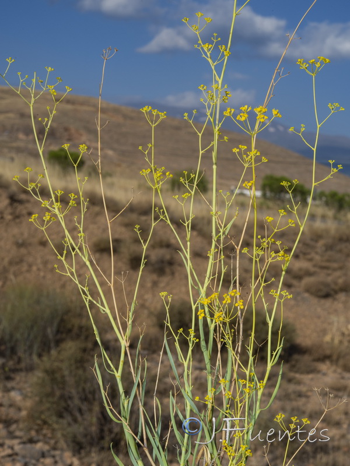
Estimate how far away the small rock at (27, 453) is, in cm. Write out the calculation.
Endpoints: (15, 450), (43, 453)
Physical size ≈ 27.5 cm
Apparent size = √((43 - 15)² + (453 - 450)²) = 28 px
Focal length ≈ 510 px
Depth = focal length · physical size / apparent size = 510 · 27.5 / 28 = 500.9 cm
